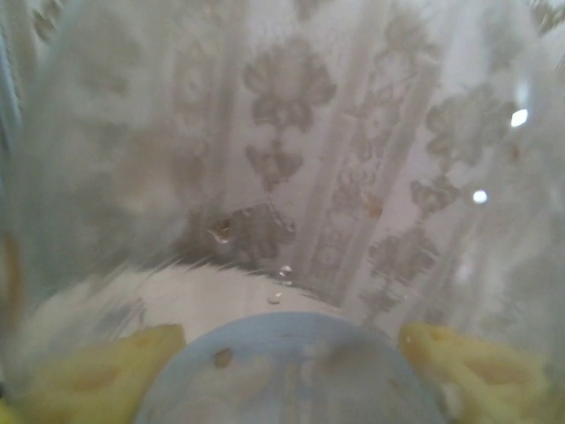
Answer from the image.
Operator: What's the z-distance of pixel (x=259, y=119) from the camera?
A: 0.067 m
B: 0.265 m
C: 0.034 m
D: 0.133 m
Robot: B: 0.265 m
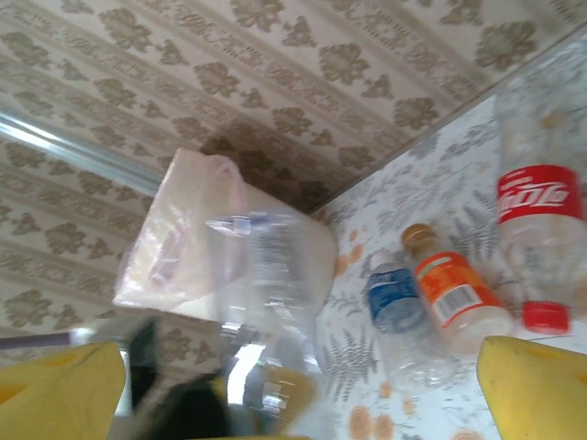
Operator: What's the z-distance of pixel (x=469, y=21) from the camera?
A: 0.264 m
B: 0.173 m
C: 0.620 m
D: 0.405 m
Robot: D: 0.405 m
